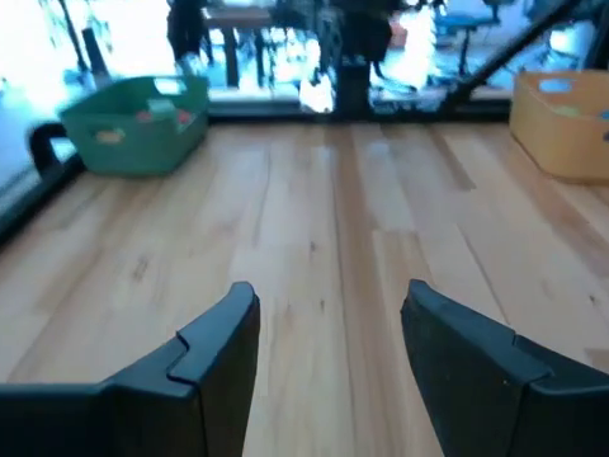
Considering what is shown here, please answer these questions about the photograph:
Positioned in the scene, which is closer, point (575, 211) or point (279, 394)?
point (279, 394)

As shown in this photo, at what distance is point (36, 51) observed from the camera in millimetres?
2981

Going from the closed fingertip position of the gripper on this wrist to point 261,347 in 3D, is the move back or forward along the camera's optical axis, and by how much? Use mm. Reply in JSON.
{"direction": "forward", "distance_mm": 156}

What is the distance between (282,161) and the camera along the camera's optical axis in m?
0.472

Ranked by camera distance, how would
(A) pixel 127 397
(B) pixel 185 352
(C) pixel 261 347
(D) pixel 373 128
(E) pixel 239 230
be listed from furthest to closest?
(D) pixel 373 128 > (E) pixel 239 230 > (C) pixel 261 347 > (B) pixel 185 352 > (A) pixel 127 397

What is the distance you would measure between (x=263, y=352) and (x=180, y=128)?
1.084 ft

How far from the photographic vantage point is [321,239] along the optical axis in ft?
1.169

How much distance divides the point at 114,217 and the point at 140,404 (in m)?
0.376

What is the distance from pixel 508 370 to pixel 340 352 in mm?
208

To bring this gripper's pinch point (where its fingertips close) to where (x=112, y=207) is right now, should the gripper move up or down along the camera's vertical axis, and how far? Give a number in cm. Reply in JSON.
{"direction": "up", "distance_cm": 4.0}

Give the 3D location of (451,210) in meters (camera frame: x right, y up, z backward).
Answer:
(0.138, 0.017, -0.392)

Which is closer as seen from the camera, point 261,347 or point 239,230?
point 261,347

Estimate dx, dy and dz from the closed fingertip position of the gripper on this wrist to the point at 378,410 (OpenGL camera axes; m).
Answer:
(0.035, -0.083, -0.122)

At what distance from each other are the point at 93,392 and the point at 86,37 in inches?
137.19

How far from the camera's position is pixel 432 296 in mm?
96

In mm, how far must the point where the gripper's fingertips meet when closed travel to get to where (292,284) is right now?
204

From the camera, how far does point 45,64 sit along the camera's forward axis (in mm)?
3034

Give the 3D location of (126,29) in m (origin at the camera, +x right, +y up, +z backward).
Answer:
(-1.261, 1.403, -2.857)

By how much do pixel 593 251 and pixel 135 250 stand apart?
38.0 centimetres

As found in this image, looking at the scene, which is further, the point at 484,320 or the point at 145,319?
the point at 145,319

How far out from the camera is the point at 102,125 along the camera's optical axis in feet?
1.482

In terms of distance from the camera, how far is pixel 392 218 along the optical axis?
38.1 centimetres

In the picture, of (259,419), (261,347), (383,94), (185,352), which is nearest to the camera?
(185,352)

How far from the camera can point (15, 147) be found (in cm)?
219.4

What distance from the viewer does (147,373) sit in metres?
0.060

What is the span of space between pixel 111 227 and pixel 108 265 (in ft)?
0.179

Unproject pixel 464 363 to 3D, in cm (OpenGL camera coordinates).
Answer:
(2.9, -2.4, -7.5)
